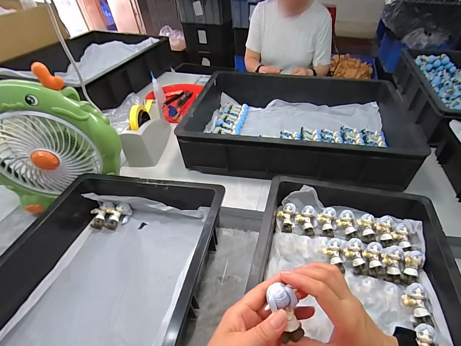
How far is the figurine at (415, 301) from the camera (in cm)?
38.7
